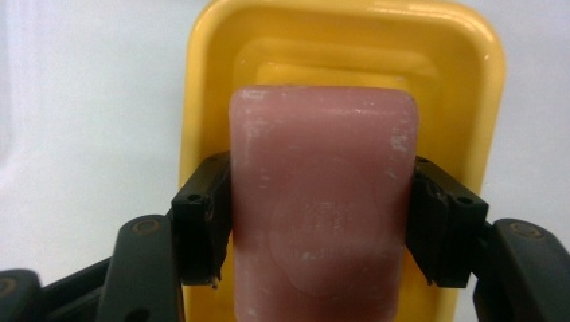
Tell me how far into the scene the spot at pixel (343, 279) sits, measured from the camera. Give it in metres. 0.074 m.
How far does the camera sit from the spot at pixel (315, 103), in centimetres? 6.6 cm.
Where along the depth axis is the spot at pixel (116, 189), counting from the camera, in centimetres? 13.0 cm.
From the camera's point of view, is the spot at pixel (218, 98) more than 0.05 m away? Yes.
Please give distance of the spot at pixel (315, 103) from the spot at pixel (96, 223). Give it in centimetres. 12.2 cm.
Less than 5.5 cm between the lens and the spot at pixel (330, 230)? No.
